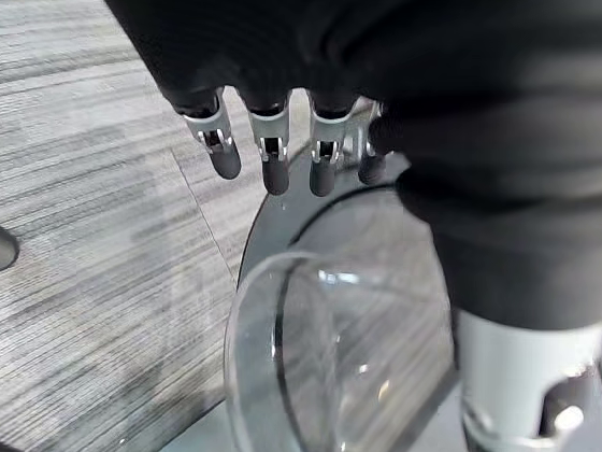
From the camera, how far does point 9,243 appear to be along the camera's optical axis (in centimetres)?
43.0

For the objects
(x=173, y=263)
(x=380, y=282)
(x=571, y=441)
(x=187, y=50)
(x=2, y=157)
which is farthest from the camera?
(x=173, y=263)

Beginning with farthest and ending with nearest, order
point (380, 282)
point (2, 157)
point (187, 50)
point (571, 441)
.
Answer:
point (2, 157) → point (380, 282) → point (571, 441) → point (187, 50)

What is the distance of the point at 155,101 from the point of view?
543 millimetres

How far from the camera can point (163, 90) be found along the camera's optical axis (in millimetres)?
106

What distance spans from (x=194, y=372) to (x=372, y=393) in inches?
16.59

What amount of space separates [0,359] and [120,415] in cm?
18.1

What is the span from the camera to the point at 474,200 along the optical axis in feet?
0.179

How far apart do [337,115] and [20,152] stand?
1.577 ft

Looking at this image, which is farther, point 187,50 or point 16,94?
point 16,94

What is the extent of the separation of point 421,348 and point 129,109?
519mm

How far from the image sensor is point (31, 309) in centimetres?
45.0

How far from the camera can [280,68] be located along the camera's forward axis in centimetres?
8.1

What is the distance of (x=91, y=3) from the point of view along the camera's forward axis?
496 millimetres

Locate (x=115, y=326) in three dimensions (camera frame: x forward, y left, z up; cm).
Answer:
(50.7, 27.9, -15.2)

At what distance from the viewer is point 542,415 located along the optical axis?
2.60 inches

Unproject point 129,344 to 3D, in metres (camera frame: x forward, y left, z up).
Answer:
(0.518, 0.264, -0.184)

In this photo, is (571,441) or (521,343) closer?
(521,343)

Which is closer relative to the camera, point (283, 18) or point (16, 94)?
point (283, 18)

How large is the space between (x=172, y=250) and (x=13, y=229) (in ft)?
0.653

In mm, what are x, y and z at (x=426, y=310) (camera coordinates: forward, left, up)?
(227, -86, -58)

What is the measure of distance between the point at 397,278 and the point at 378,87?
0.202 m

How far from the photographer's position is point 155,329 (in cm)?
54.1
